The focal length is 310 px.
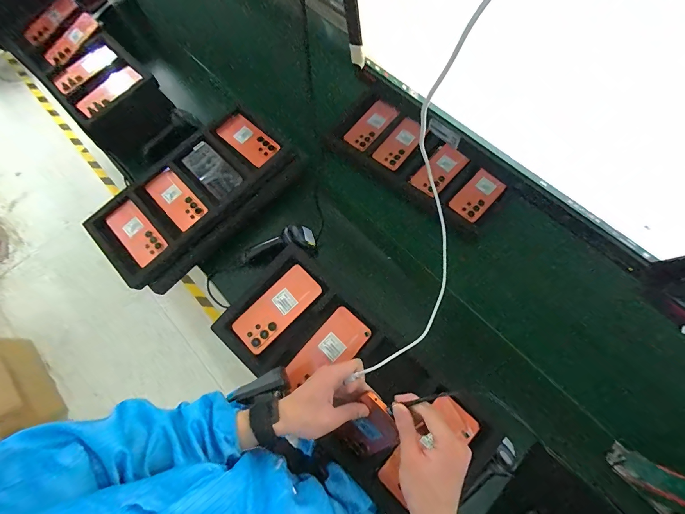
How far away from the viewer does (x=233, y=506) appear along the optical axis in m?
0.275

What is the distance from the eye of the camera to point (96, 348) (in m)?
1.789

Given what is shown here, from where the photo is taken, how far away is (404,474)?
351mm

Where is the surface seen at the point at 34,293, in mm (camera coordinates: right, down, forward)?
(-1636, 190, 1633)

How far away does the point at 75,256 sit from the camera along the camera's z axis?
1.802 meters

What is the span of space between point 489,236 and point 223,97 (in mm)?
1431

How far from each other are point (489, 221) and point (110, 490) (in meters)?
0.794

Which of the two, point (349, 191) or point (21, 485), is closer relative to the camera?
point (21, 485)

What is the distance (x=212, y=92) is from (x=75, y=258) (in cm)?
126.6

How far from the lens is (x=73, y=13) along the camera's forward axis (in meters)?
1.037

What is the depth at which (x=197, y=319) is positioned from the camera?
206.4cm

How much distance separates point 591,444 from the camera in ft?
2.028

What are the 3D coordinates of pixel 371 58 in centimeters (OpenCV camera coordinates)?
(3.1, -21.9, 33.8)

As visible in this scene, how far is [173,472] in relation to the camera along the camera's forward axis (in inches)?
12.25

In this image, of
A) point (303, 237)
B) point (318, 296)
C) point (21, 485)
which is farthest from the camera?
point (303, 237)

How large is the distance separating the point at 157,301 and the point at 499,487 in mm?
2037

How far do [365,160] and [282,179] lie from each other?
0.232 meters

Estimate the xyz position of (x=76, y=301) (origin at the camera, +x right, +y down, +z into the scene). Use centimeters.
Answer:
(-150.7, 25.2, 174.3)

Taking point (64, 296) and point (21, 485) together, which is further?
point (64, 296)

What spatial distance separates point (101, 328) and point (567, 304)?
224.5 centimetres

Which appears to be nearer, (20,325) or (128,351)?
(20,325)

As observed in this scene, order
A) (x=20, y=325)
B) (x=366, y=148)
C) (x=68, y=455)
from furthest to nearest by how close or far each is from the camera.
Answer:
1. (x=20, y=325)
2. (x=366, y=148)
3. (x=68, y=455)

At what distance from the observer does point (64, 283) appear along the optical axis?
171.8 centimetres
